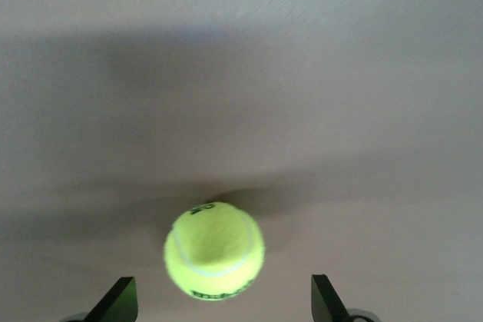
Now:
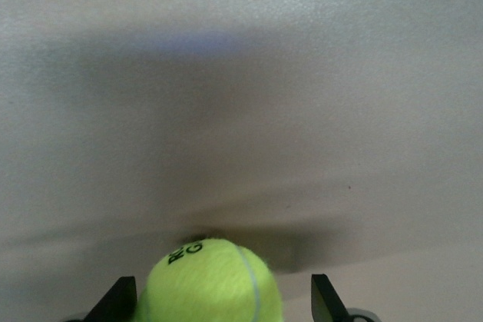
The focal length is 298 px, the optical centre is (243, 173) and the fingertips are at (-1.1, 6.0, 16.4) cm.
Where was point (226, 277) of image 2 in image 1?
[231, 224]
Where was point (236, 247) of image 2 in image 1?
[237, 208]
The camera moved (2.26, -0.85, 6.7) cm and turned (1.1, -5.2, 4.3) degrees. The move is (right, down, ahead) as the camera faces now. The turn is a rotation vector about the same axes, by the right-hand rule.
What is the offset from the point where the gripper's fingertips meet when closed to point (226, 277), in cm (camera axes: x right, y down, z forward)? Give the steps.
In image 1: (231, 224)
Lens distortion: small
Corrected for the turn = (231, 224) rotated by (-1.1, 5.2, -4.3) degrees = (262, 230)
Disparity in y = 230 − 277 = -47 px
Pixels from centre = 230 − 173 = 57 px
Depth = (focal length × move down − pixels from centre × move ahead) / disparity = (298 × (-0.85) − 57 × 6.7) / (-47) = (-253.3 − 381.9) / (-47) = -635.2 / (-47) = 13.5 cm
Right of the camera = (x − centre x) × depth / focal length = (226 − 243) × 13.5 / 298 = -0.8 cm
Down from the camera = (y − centre y) × depth / focal length = (277 − 173) × 13.5 / 298 = 4.7 cm
From the fingertips = (right, down, depth) − fingertips = (-0.8, 4.7, 13.5) − (-1.1, 6.0, 16.4) = (0.3, -1.3, -2.9) cm
Between the fingers? maybe
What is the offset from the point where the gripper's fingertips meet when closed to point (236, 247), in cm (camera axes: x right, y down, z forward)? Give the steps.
In image 1: (237, 208)
Lens distortion: small
Corrected for the turn = (237, 208) rotated by (-1.1, 5.2, -4.3) degrees = (267, 213)
Disparity in y = 213 − 247 = -34 px
Pixels from centre = 213 − 173 = 40 px
Depth = (focal length × move down − pixels from centre × move ahead) / disparity = (298 × (-0.85) − 40 × 6.7) / (-34) = (-253.3 − 268) / (-34) = -521.3 / (-34) = 15.3 cm
Right of the camera = (x − centre x) × depth / focal length = (236 − 243) × 15.3 / 298 = -0.4 cm
Down from the camera = (y − centre y) × depth / focal length = (247 − 173) × 15.3 / 298 = 3.8 cm
From the fingertips = (right, down, depth) − fingertips = (-0.4, 3.8, 15.3) − (-1.1, 6.0, 16.4) = (0.7, -2.2, -1.1) cm
Between the fingers? no
